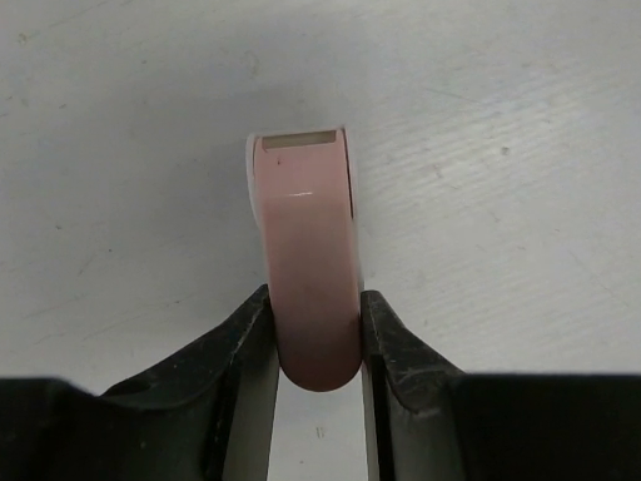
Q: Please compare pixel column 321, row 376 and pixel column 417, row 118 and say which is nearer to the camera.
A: Pixel column 321, row 376.
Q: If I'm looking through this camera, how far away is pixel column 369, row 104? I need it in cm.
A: About 16.0 cm.
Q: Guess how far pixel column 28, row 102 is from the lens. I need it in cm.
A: About 15.9 cm.
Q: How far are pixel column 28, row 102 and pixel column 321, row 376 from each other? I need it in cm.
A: About 12.6 cm.
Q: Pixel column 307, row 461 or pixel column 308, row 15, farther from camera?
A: Pixel column 307, row 461.
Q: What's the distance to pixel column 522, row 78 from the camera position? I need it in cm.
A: About 15.8 cm.
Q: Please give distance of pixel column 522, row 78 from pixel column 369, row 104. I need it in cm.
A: About 5.1 cm.
